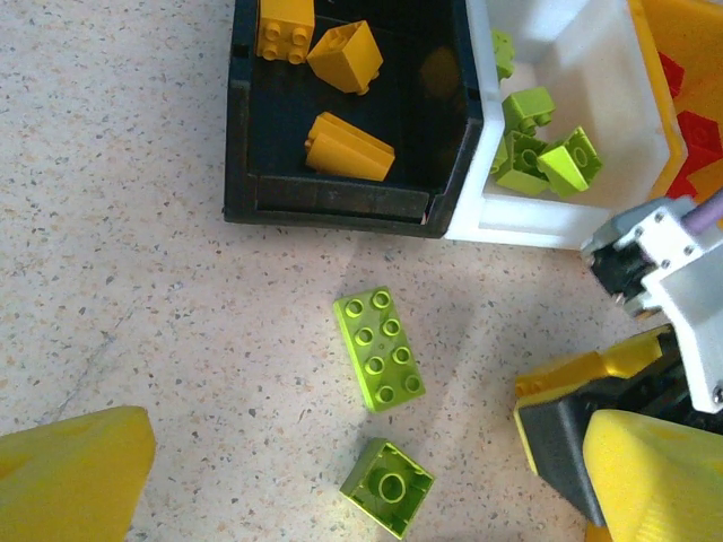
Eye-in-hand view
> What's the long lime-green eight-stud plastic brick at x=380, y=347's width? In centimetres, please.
~3 centimetres
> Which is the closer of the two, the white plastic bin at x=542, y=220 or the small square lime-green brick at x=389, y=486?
the small square lime-green brick
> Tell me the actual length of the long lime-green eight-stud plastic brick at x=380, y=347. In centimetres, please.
~6 centimetres
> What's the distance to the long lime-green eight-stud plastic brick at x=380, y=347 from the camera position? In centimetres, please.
~24 centimetres
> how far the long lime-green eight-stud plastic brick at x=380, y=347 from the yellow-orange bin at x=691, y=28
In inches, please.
~13 inches
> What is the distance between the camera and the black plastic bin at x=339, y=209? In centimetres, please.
~23 centimetres
